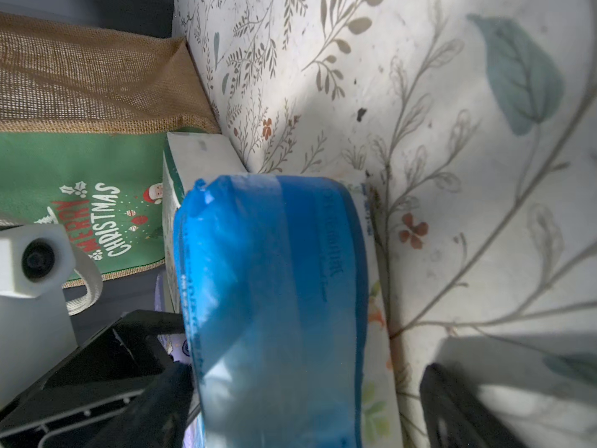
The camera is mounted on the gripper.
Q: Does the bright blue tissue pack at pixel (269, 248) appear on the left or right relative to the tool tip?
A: Left, as far as I can tell.
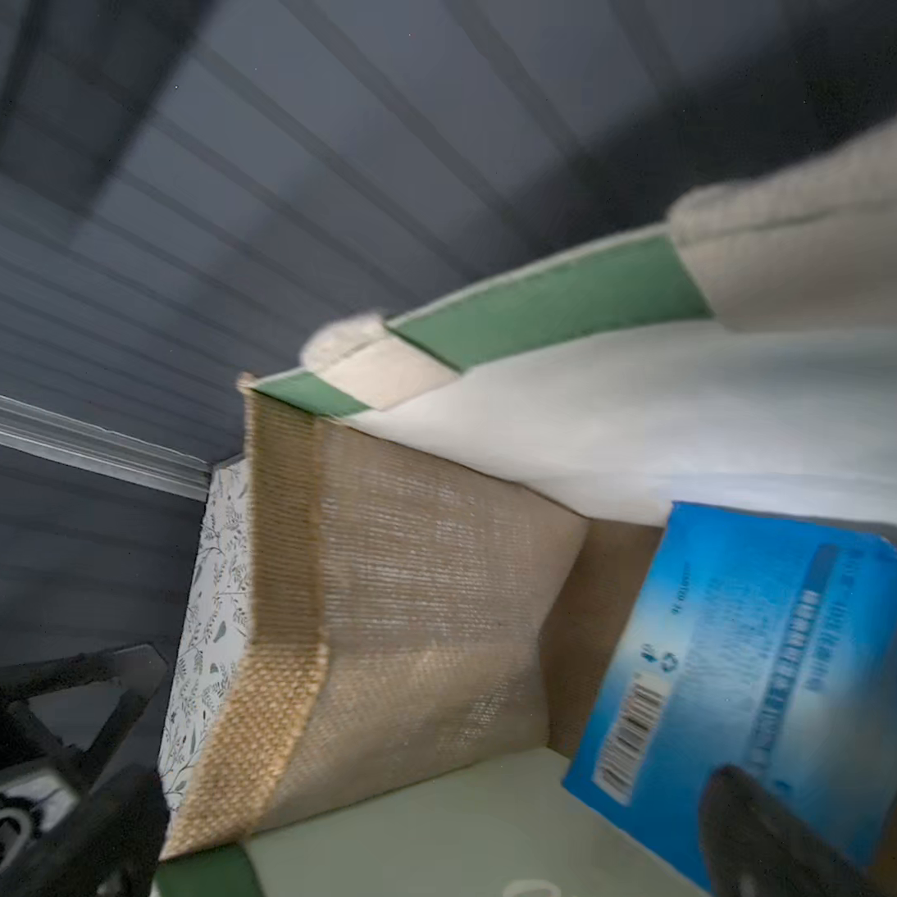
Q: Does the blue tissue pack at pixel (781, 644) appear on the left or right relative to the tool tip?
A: Right, as far as I can tell.
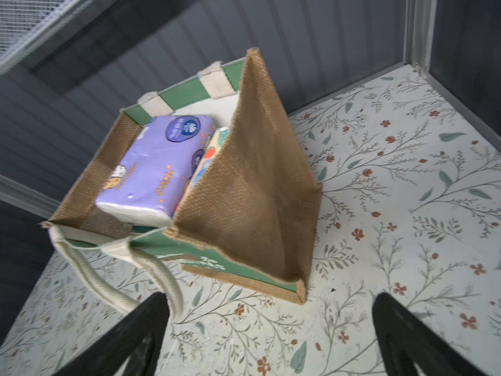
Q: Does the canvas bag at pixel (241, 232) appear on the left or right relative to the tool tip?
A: Left, as far as I can tell.
